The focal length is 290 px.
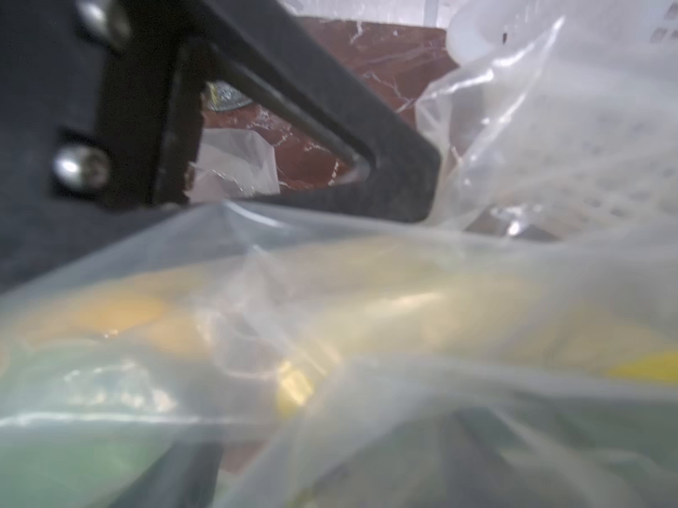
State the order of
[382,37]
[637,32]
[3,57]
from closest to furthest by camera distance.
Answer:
[3,57], [637,32], [382,37]

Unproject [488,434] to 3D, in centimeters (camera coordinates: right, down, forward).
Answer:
(5.9, 6.6, 11.4)

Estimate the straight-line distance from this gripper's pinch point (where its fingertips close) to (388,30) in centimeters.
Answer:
43.9

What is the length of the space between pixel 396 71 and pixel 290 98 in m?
0.317

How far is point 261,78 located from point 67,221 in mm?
42

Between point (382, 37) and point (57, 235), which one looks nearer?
point (57, 235)

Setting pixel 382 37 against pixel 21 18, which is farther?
pixel 382 37

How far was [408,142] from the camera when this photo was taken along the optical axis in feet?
0.202

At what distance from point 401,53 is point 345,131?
353mm

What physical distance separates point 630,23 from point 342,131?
1.050ft

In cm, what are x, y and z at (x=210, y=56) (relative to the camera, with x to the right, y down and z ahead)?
(-2.8, -4.0, 6.2)

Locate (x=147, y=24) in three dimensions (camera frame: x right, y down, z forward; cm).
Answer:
(-3.5, -3.9, 5.0)

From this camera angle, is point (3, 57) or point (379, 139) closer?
point (3, 57)

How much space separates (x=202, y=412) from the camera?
0.118 meters

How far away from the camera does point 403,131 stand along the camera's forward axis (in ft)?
0.200

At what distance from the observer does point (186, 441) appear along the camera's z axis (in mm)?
75

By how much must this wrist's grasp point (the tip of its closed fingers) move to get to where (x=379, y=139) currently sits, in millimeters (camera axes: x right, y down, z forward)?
(11, -73, -35)

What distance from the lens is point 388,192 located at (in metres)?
0.062

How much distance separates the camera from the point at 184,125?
67 millimetres

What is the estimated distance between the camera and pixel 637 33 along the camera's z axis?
0.236 m

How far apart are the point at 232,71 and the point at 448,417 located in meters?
0.109

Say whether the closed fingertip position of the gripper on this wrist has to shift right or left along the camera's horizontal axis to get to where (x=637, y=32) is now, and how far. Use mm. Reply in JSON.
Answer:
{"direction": "right", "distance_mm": 237}

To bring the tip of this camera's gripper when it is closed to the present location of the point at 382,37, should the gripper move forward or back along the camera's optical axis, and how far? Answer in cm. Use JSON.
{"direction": "forward", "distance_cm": 27.8}

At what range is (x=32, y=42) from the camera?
0.039 metres

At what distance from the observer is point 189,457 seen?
0.237 feet

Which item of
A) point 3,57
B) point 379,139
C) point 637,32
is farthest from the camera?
point 637,32
